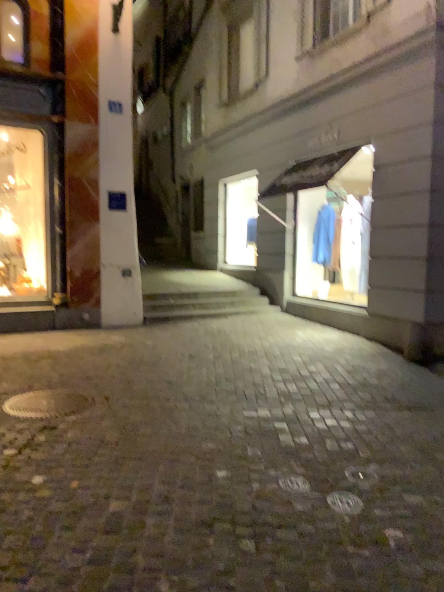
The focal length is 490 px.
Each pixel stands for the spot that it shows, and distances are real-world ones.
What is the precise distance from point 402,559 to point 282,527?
1.71 feet

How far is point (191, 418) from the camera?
11.8 ft

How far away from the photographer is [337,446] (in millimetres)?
3139

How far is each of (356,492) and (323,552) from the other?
555 millimetres

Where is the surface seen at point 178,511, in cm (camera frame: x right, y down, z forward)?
(-21, 107, 238)

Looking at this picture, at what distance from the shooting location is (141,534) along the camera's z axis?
2195mm

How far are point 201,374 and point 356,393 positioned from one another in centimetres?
145

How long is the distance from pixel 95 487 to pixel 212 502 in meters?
0.63

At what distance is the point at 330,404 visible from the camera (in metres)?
3.95

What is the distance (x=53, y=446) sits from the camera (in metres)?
3.07

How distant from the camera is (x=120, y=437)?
3.23m

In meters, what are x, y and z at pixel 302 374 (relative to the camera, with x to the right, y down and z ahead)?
(0.80, 0.84, 4.83)

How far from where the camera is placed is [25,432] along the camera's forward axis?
3.29 meters

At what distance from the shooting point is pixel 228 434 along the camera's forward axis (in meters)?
3.29

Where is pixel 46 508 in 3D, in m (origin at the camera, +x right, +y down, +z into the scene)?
(-0.85, 1.06, 2.38)

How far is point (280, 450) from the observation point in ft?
10.0
